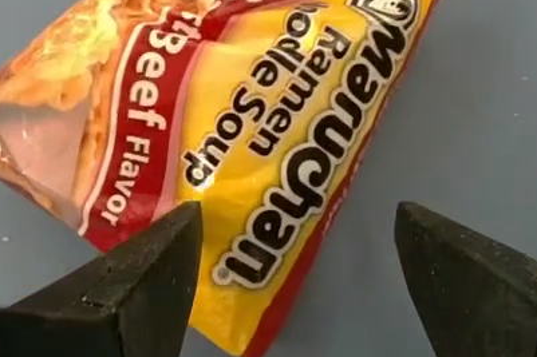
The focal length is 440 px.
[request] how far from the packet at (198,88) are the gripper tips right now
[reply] 4.1 cm, roughly.
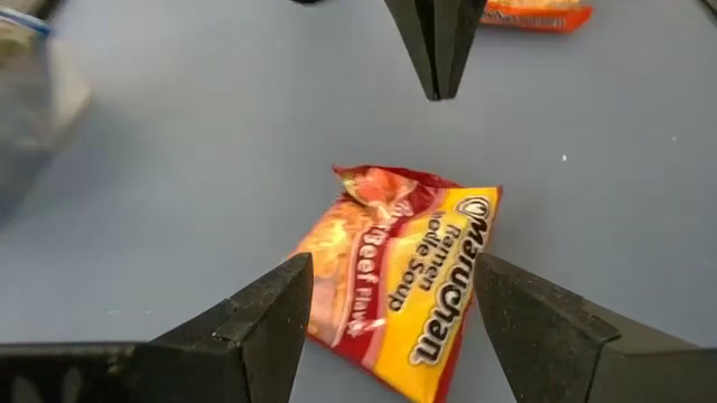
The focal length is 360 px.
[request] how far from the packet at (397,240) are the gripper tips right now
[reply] 7.3 cm, roughly.
